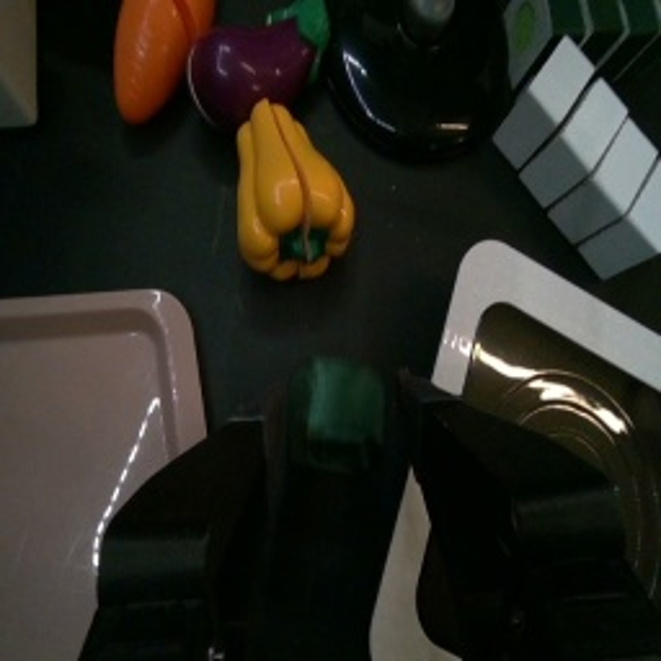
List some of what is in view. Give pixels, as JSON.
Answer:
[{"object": "flat pink slab", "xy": [78, 427]}, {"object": "carrot", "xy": [156, 52]}, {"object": "white stove", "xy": [484, 305]}, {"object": "aubergine", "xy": [259, 63]}, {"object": "black pot", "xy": [427, 65]}, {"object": "yellow pepper", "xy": [290, 187]}]

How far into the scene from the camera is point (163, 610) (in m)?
0.069

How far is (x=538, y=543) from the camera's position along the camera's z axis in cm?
7.1

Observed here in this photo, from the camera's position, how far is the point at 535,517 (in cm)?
7.2
